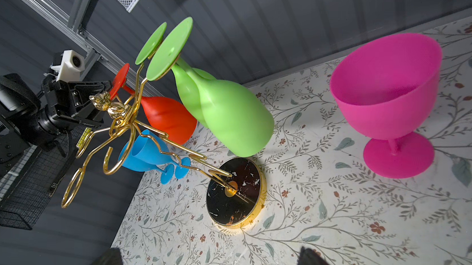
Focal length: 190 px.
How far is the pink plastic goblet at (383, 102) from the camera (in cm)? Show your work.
Actual size: about 18.1 cm
Opposite edges: (377, 173), (389, 36)
Size in the image = sqrt((389 - 377)^2 + (173 - 36)^2) = 138 px
Depth = focal length * actual size / size in the image = 190 * 18.1 / 138 = 24.9 cm
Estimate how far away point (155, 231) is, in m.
0.589
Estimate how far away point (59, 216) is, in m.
0.677
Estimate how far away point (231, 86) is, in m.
0.244
